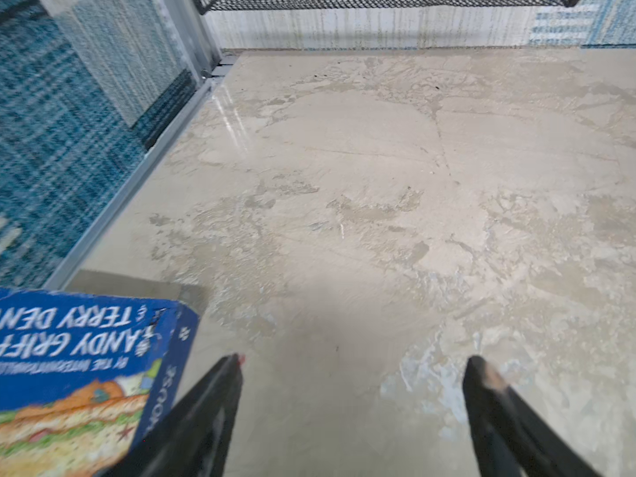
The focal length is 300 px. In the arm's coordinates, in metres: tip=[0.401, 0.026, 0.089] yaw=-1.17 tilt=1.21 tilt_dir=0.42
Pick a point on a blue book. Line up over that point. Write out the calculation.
Blue book: at (59, 361)
Going straight down, the gripper lands at: (359, 418)
Gap right in the picture ≈ -0.146 m
Gap up in the picture ≈ 0.022 m
Picture right, in the arm's axes = (cos(yaw), sin(yaw)) = (cos(-1.17), sin(-1.17)) = (0.390, -0.921)
Picture up, in the arm's axes = (-sin(yaw), cos(yaw)) = (0.921, 0.390)
Move = gap right * picture right + gap up * picture up = -0.146 * (0.390, -0.921) + 0.022 * (0.921, 0.390) = (-0.037, 0.143) m
Target = tip + move = (0.401, 0.026) + (-0.037, 0.143) = (0.364, 0.169) m
Length of the move = sqrt((-0.037)^2 + 0.143^2) = 0.148 m
Already lined up (within 0.02 m)? 0.148 >= 0.02, so no
